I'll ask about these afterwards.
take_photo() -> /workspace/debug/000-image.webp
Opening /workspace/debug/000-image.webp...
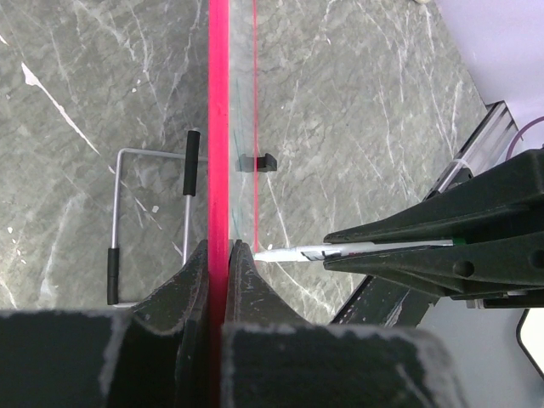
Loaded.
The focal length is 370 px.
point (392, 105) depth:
0.566m
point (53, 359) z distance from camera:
0.030m
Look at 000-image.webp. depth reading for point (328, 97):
0.498m
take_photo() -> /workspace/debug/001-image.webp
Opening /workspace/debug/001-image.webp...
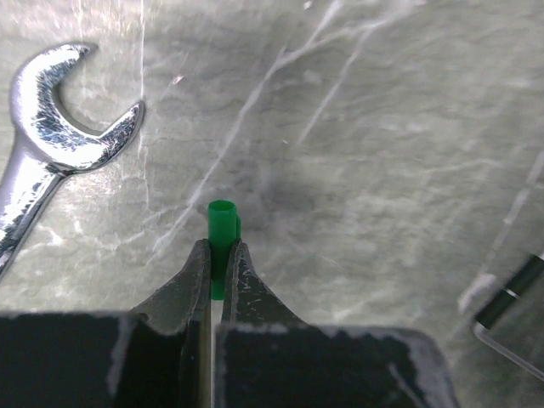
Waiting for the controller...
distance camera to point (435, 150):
0.196m
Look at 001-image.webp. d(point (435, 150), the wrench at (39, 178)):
0.190m
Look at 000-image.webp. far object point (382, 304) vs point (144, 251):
point (382, 304)
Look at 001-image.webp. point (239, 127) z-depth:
0.166m
